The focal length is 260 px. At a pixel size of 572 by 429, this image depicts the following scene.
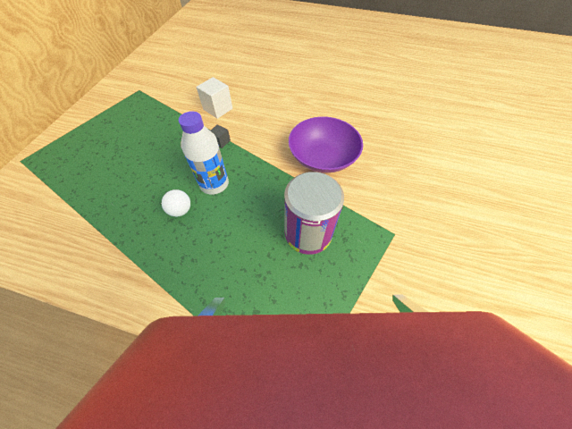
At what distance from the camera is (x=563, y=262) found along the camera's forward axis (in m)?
0.39

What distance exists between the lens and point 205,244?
0.41m

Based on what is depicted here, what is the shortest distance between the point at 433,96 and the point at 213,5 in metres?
0.74

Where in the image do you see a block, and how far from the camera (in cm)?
(221, 135), 49.5 cm

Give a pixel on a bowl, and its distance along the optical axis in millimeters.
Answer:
(325, 144), 515 millimeters

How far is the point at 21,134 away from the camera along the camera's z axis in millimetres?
605

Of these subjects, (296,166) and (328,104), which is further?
(328,104)

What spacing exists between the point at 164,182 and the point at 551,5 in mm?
1080

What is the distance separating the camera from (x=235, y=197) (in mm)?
454

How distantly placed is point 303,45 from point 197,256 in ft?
2.10

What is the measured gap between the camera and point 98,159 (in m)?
0.50

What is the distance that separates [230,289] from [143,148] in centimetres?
33.8

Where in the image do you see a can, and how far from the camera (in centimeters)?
(312, 211), 31.0 centimeters

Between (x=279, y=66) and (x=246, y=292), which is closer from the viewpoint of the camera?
(x=246, y=292)

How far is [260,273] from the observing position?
15.10 inches

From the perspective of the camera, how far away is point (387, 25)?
2.542 ft

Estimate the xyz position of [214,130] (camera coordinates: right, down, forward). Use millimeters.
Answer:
(-137, -161, 502)

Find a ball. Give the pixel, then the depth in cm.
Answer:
(176,203), 40.2 cm

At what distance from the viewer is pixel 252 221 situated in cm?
43.0

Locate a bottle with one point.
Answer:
(203,154)

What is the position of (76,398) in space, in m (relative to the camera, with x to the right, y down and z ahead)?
(-0.676, 0.592, 0.850)

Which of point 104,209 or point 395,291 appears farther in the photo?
point 104,209
